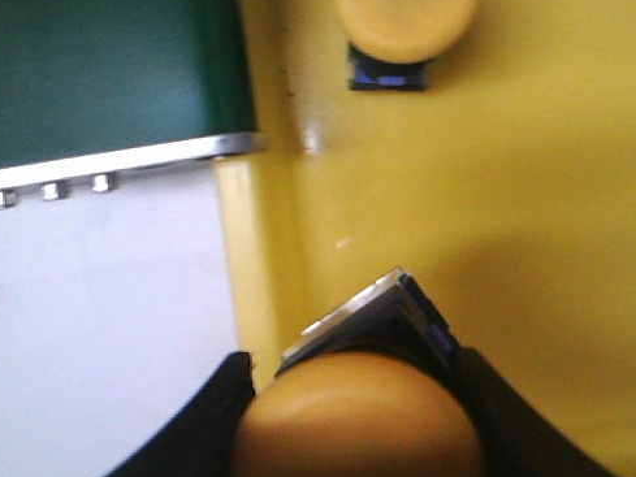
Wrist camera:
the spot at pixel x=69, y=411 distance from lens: 0.255 m.
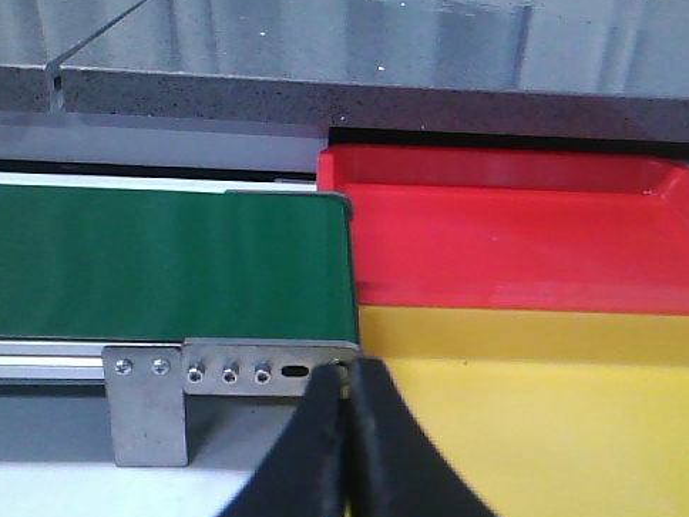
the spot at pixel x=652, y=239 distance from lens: 0.558 m.
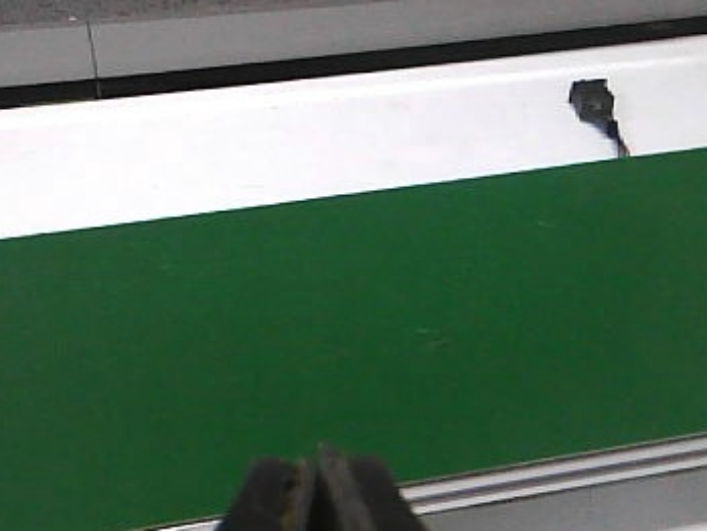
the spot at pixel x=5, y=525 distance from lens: 0.330 m.
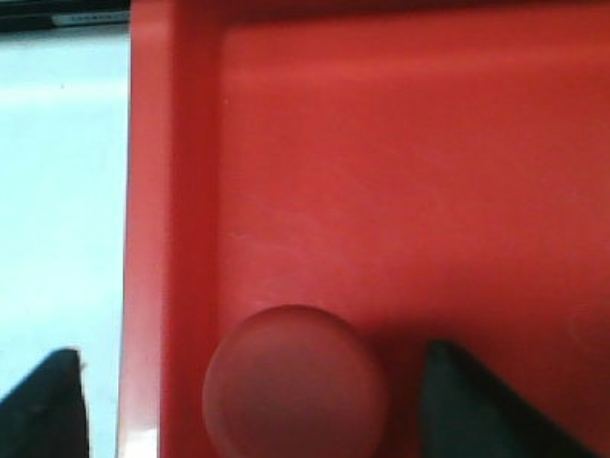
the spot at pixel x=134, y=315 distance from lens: 0.206 m.
